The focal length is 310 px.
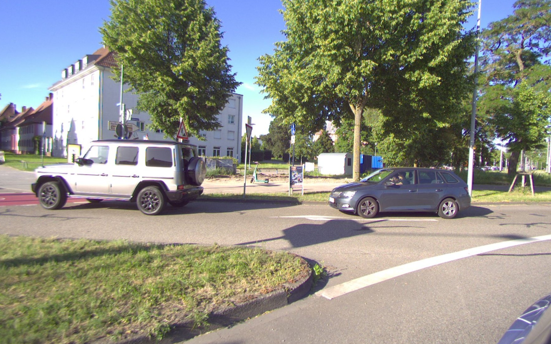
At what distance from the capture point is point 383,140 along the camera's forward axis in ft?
86.1

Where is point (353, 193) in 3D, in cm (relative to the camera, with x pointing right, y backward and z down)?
(221, -865, 58)

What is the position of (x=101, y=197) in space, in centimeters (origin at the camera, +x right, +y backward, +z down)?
(-460, -821, 64)

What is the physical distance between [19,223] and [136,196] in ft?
7.86

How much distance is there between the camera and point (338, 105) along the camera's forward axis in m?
16.4

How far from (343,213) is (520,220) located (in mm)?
4951

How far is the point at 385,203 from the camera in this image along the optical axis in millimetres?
8653

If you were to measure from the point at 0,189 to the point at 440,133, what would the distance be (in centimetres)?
2600

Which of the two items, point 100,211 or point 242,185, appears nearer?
point 100,211

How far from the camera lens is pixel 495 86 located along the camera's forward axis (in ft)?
82.3

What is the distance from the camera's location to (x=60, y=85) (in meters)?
50.5

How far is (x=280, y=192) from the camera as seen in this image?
534 inches

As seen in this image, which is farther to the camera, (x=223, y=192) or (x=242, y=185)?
(x=242, y=185)

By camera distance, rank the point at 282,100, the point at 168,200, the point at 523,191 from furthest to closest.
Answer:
the point at 523,191
the point at 282,100
the point at 168,200

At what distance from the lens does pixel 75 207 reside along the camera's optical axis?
28.8ft

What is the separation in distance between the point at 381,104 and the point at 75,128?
46801 mm

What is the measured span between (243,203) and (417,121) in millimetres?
8640

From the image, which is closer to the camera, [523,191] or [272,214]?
[272,214]

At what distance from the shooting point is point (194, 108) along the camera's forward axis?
61.1 feet

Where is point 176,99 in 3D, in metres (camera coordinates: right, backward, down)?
(-6.49, -20.19, -4.61)

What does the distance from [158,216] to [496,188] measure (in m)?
18.7

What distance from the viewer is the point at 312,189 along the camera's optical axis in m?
15.5

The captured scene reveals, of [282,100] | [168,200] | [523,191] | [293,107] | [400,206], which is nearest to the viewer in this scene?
[168,200]
